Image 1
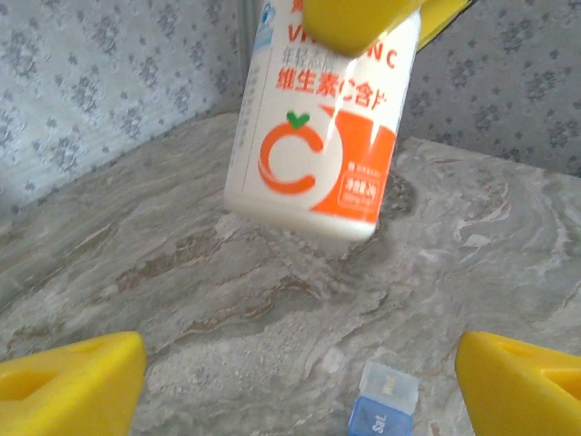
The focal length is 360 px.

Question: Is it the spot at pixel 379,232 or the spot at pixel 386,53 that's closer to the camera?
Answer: spot at pixel 386,53

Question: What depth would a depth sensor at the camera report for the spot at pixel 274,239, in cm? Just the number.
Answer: 41.2

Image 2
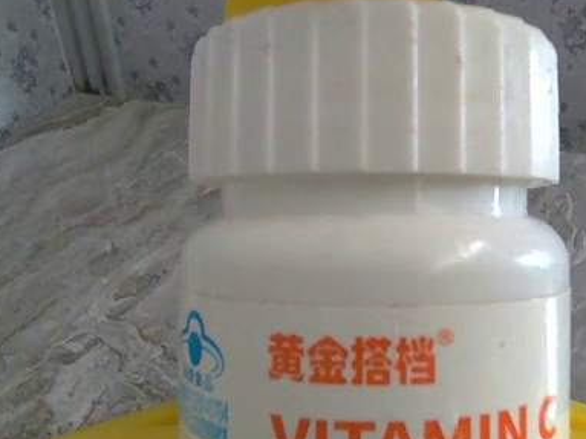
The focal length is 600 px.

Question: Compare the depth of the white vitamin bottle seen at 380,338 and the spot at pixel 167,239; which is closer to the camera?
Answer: white vitamin bottle seen at 380,338

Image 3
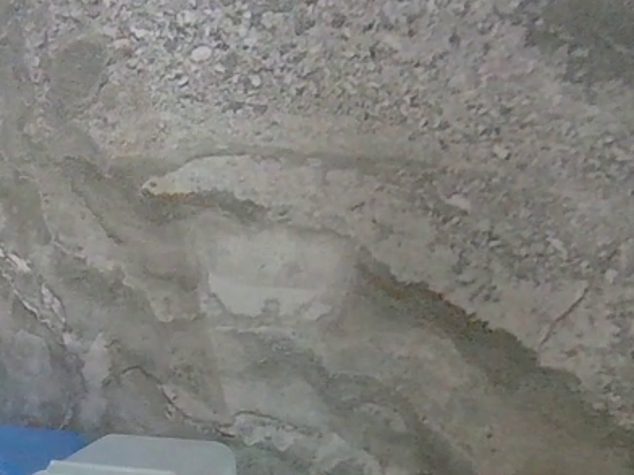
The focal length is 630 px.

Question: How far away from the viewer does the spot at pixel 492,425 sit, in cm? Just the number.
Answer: 9.8

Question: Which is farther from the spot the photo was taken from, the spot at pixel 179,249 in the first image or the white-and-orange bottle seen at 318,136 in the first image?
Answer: spot at pixel 179,249 in the first image

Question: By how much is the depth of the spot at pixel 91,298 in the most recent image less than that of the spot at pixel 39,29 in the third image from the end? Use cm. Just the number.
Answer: 30.7

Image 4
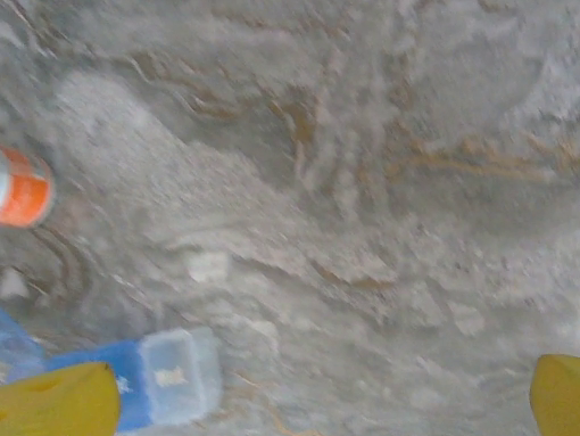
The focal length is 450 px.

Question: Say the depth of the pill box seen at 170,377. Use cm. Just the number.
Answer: 20.4

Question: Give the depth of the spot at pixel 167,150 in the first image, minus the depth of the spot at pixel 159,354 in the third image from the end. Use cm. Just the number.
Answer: 19.7

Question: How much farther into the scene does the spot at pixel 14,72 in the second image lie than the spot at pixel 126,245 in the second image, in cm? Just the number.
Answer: 17.7

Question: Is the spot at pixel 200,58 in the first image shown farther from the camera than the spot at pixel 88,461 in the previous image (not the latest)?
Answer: yes

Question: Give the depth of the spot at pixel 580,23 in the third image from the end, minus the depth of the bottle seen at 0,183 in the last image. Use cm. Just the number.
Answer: 31.1

